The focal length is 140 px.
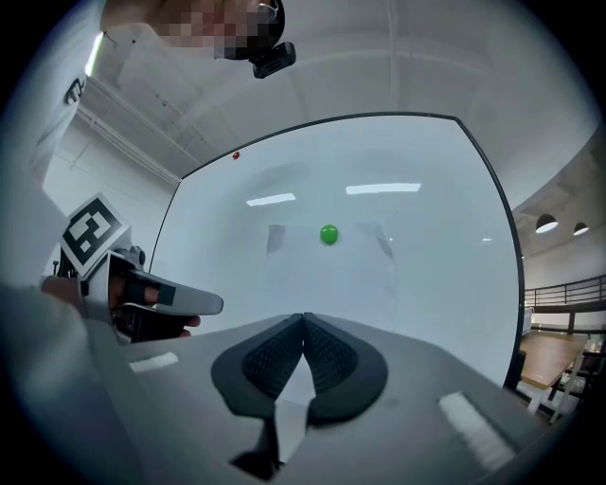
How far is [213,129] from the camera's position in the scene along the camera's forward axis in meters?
2.074

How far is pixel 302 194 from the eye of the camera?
279 millimetres

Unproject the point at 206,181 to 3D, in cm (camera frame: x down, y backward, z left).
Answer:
(-22.1, -45.6, 35.9)

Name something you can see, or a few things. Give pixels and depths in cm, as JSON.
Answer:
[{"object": "paper", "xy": [327, 270], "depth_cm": 21.8}, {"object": "magnet", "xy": [329, 234], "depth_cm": 23.0}]

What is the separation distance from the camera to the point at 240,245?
0.294m

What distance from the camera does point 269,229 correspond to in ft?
0.918

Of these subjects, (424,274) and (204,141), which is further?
(204,141)

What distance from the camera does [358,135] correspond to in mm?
280

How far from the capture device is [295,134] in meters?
0.355

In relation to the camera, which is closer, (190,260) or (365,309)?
(365,309)

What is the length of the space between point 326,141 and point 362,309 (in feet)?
1.186

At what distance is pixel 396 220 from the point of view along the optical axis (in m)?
0.202

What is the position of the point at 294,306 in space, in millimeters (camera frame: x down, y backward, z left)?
(106, -217, 12)

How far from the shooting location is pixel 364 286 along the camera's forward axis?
19.2 centimetres

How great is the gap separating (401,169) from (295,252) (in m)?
0.254

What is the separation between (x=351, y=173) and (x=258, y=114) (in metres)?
2.673

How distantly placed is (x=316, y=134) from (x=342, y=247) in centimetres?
31.3
